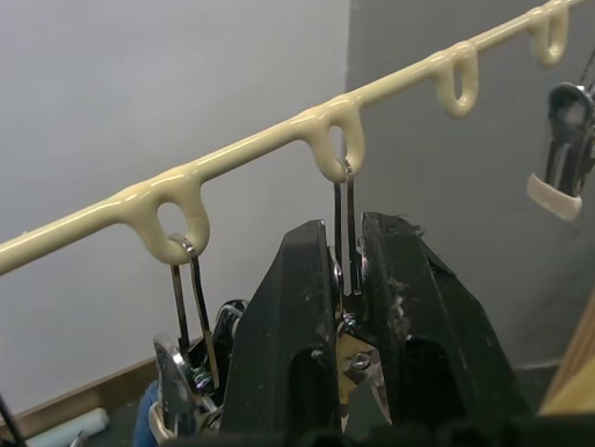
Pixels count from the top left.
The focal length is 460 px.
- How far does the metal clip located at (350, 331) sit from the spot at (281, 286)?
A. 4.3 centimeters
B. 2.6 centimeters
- B
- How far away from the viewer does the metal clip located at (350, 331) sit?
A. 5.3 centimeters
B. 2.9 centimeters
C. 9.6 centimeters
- C
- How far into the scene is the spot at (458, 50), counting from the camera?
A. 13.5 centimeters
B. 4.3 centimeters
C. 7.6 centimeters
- A
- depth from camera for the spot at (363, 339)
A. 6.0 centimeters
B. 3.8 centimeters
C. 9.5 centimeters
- C
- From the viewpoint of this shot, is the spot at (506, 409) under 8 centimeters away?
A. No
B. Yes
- B
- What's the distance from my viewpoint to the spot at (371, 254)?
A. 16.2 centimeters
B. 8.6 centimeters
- B
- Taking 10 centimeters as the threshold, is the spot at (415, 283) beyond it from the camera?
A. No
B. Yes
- A
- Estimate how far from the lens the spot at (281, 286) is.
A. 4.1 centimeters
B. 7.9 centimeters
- B
